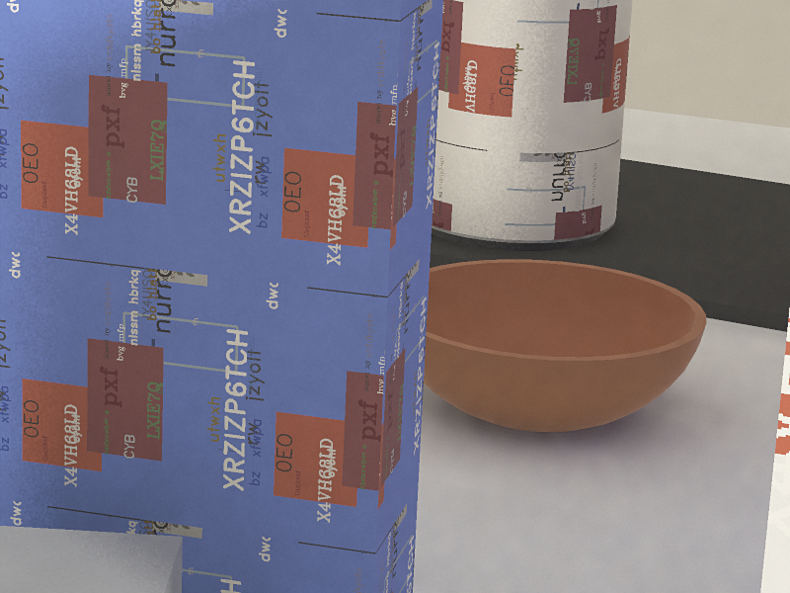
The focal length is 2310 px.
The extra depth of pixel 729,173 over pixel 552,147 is 15 centimetres.
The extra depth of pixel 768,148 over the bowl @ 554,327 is 28 centimetres.
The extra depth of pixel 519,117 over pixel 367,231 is 33 centimetres.
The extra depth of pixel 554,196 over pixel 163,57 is 34 centimetres.
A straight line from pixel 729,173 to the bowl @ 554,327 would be 26 centimetres long.
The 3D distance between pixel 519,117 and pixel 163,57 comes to 34 centimetres.
